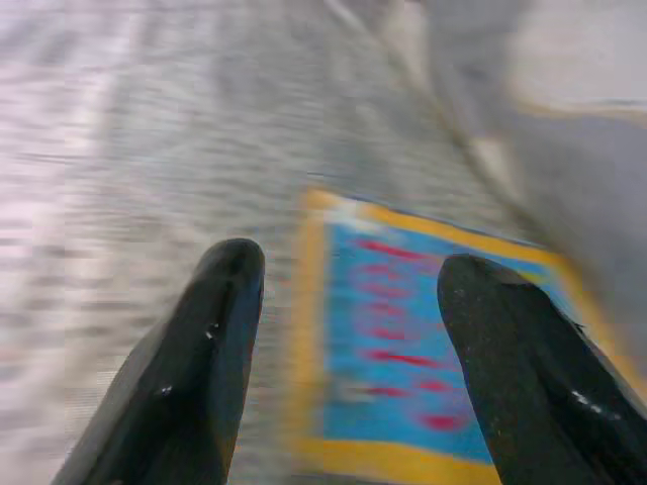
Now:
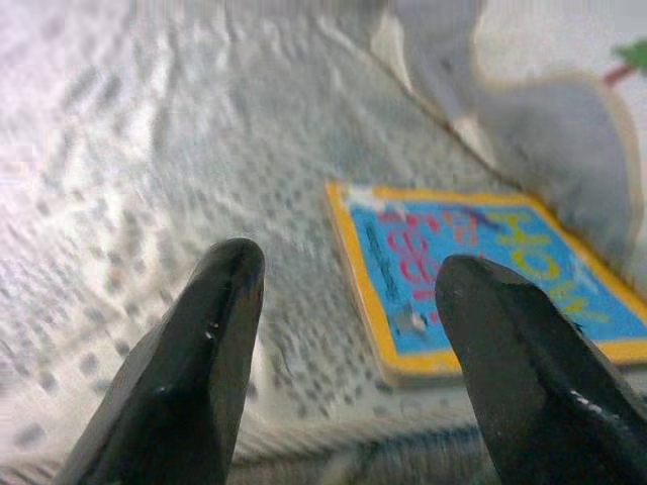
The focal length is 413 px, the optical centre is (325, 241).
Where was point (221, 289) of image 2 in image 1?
on the gripper
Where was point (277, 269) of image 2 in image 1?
hidden
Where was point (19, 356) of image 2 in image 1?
out of view
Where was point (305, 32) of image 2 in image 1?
[312, 7]
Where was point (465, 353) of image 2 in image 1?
on the gripper
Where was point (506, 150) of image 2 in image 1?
[540, 192]
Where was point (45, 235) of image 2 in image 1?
out of view
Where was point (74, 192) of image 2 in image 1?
out of view
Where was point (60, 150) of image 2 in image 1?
out of view
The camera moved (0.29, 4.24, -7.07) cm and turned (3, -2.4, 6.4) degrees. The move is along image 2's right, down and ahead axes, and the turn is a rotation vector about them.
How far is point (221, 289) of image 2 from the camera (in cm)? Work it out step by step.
In image 1: it moves with the camera, so can't triangulate
Depth ≈ 7.5 cm
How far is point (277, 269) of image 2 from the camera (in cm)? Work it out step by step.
In image 1: hidden, so can't triangulate
Depth ≈ 24.2 cm
